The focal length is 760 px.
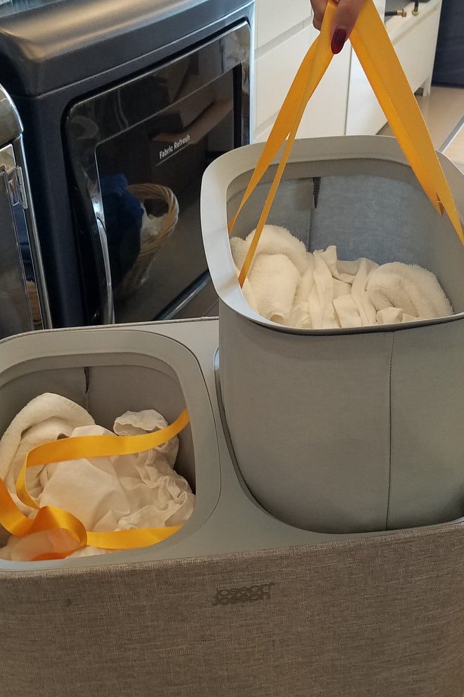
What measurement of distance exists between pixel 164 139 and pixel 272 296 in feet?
1.77

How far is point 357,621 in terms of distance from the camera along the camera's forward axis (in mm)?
623

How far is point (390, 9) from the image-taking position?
2577mm

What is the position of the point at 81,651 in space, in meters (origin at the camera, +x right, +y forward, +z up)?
(-0.12, 0.60, -0.24)

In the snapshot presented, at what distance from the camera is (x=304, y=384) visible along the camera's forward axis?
545 millimetres

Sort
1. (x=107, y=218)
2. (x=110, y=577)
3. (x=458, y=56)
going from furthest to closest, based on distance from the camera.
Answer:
1. (x=458, y=56)
2. (x=107, y=218)
3. (x=110, y=577)

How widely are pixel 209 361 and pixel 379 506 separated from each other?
0.89 feet

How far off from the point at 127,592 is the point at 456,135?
2.72 meters

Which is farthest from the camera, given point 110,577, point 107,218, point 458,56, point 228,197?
point 458,56

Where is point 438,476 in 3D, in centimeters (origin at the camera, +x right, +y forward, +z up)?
(16, 59, -10)

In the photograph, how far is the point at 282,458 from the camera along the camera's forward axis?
1.94 feet

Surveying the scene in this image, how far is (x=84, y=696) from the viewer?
0.63 meters

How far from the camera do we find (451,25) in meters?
3.36

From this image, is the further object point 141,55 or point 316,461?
point 141,55

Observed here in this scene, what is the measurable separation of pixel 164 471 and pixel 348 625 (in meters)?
0.26

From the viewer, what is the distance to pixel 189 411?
742 millimetres

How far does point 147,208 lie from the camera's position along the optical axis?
3.88ft

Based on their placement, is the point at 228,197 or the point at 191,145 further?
the point at 191,145

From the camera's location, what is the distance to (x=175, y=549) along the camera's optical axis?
0.59 metres

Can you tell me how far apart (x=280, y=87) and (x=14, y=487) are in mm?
1322

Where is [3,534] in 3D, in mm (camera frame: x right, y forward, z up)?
(-218, 725, -178)

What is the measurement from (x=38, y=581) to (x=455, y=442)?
333 mm

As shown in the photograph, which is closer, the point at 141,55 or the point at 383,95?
the point at 383,95
